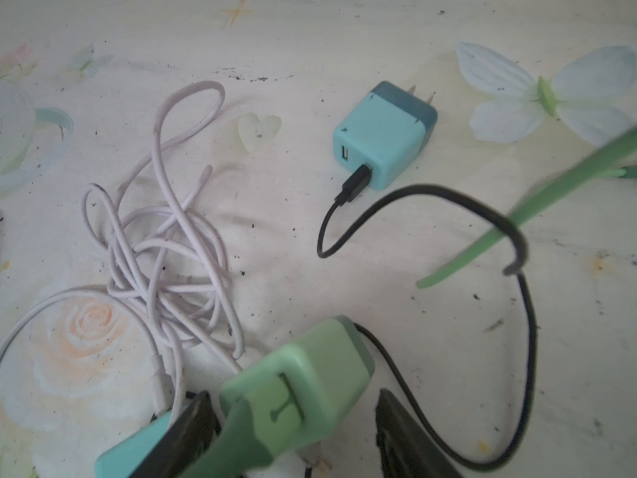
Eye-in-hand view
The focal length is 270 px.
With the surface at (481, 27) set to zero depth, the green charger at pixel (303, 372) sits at -141 mm.
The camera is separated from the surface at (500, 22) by 217 mm.
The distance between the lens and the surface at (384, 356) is 133 mm.
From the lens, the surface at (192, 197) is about 170 mm away.
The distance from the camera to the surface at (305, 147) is 186 mm.
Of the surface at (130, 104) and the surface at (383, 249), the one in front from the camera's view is the surface at (383, 249).
